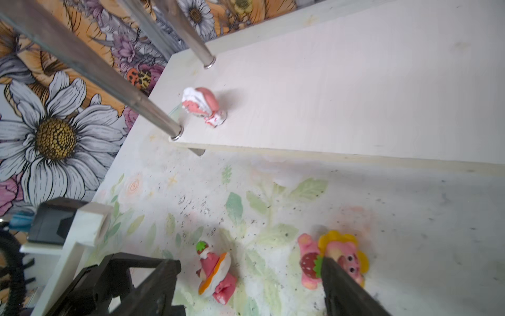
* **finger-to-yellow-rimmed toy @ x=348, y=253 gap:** 0.128 m
